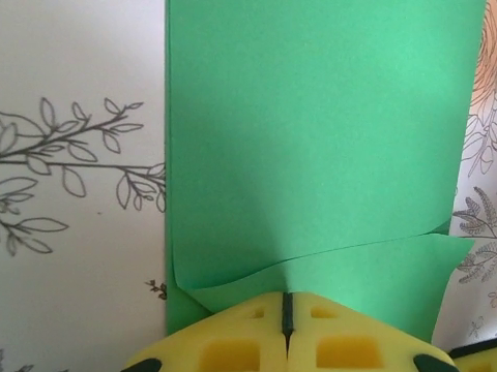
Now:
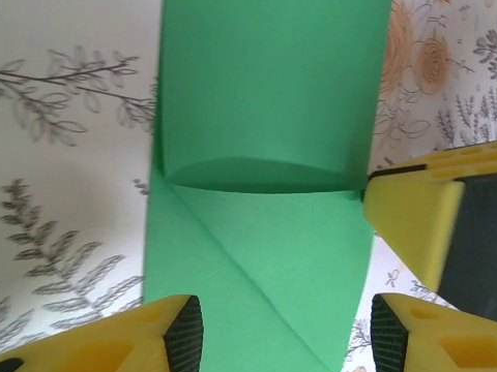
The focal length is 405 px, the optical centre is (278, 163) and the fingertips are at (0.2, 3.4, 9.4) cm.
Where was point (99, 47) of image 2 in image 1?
[80, 95]
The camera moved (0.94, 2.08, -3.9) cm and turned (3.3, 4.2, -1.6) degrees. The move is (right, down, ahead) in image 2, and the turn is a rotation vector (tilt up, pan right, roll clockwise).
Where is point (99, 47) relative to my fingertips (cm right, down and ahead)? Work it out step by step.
In image 1: (80, 95)
Lens distortion: small
Corrected for the turn = (80, 95) rotated by (-3.3, -4.2, 1.6) degrees = (45, 111)
Disparity in y = 111 − 47 = 64 px
Pixels from centre = 111 − 163 = -52 px
Depth = (focal length × move down − pixels from centre × move ahead) ÷ disparity = (405 × 2.08 − (-52) × (-3.9)) ÷ 64 = (842.4 − 202.8) ÷ 64 = 639.6 ÷ 64 = 10.0 cm
Right of the camera = (x − centre x) × depth ÷ focal length = (99 − 278) × 10.0 ÷ 405 = -4.4 cm
Down from the camera = (y − centre y) × depth ÷ focal length = (47 − 163) × 10.0 ÷ 405 = -2.9 cm
Offset = (right, down, depth) − fingertips = (-4.4, -2.9, 10.0) − (0.2, 3.4, 9.4) = (-4.6, -6.3, 0.6) cm
If I closed now, would that point be between the fingertips? no
